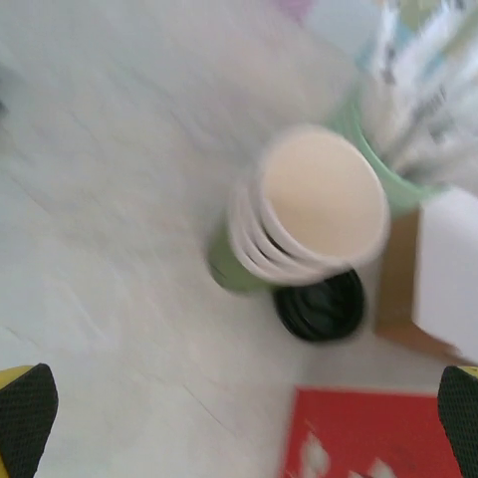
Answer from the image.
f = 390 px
### For a straight-on approach to the red-printed paper bag @ x=379, y=438, what lateral and vertical repositioning does the gripper need first (inches)?
Right 3.2 inches and down 5.6 inches.

### How close are the fingertips to the takeout coffee @ x=320, y=199, distance-wise (inches)?
7.4 inches.

### How far ahead of your fingertips is the red-printed paper bag @ x=379, y=438, counting only the way the gripper faces (inches)?
3.6 inches.

